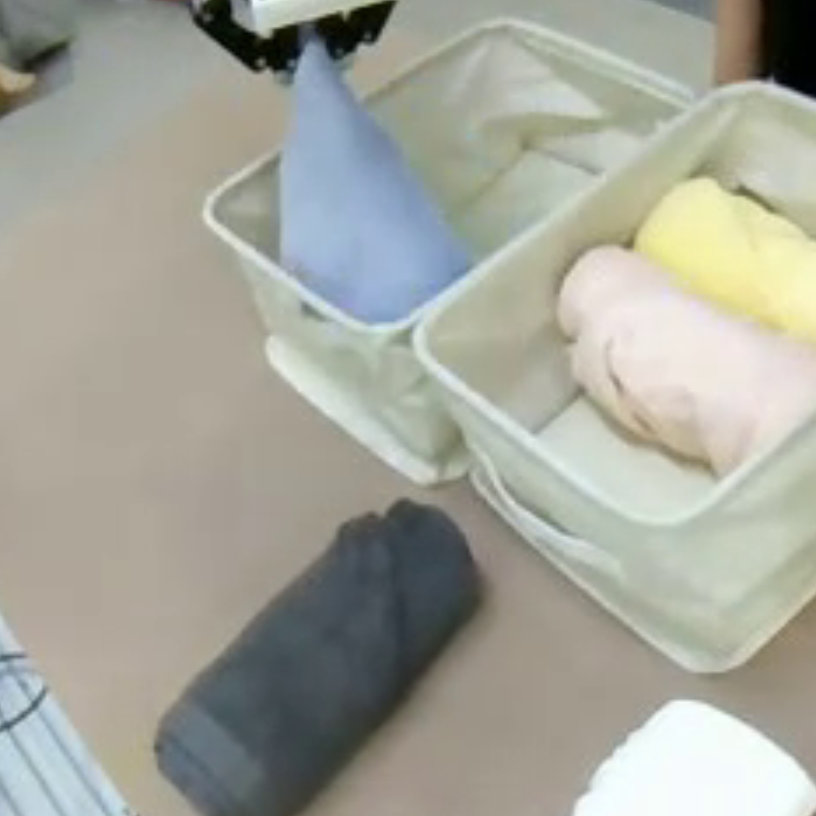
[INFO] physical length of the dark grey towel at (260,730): 20.4 cm
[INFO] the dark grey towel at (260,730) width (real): 8.6 cm
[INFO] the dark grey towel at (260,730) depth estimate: 63.6 cm
